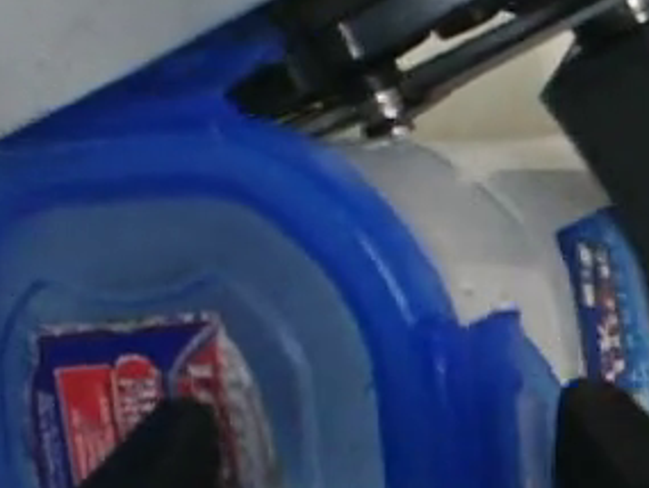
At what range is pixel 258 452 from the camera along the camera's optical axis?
11.6 centimetres

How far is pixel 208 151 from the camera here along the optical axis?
11.4 cm

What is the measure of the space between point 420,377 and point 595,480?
18mm

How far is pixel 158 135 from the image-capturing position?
4.59 inches

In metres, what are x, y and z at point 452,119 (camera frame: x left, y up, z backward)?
(-0.031, 0.030, -0.272)

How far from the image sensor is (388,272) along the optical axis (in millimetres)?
106

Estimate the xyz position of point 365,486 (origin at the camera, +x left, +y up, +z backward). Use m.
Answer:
(-0.004, -0.024, -0.110)

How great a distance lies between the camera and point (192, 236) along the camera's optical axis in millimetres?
116

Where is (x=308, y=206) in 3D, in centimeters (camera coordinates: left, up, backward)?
(0.2, 0.4, -10.9)

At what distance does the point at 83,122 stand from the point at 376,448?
0.047 metres

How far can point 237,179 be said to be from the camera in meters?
0.112

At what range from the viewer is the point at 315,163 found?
0.363 ft

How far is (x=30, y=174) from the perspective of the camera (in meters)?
0.124

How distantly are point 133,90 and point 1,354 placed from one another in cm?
3.5

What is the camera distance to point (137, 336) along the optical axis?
120mm
